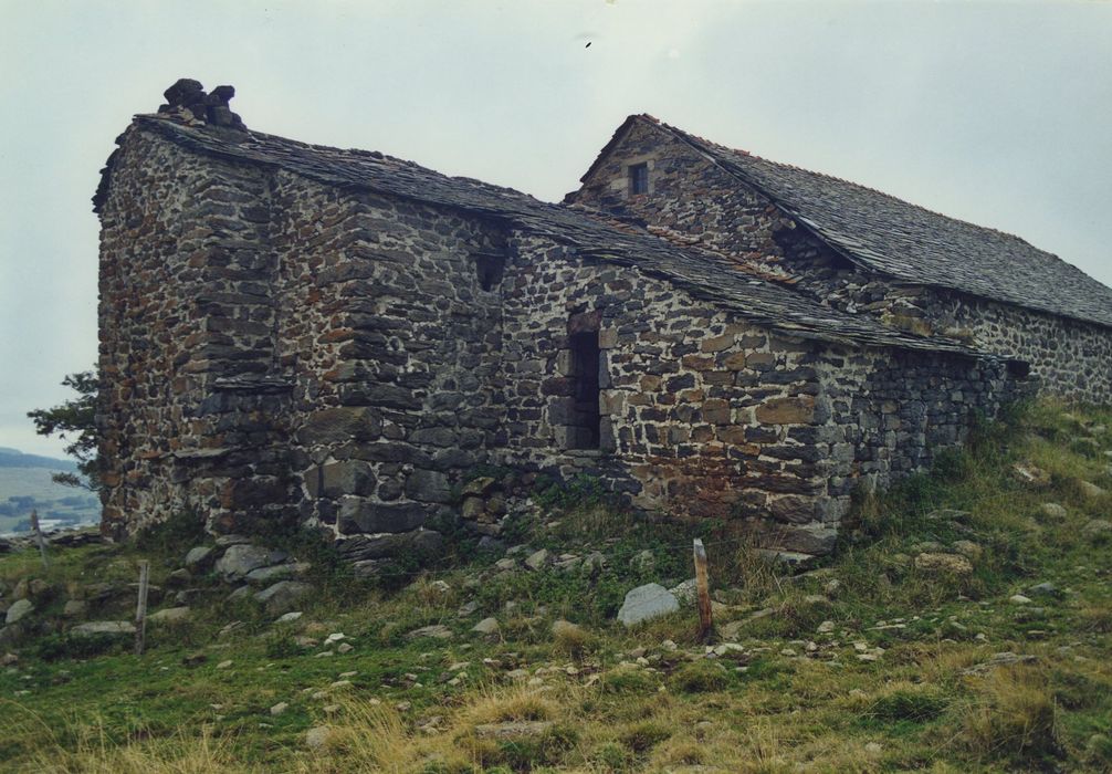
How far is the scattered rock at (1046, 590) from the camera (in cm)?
742.2
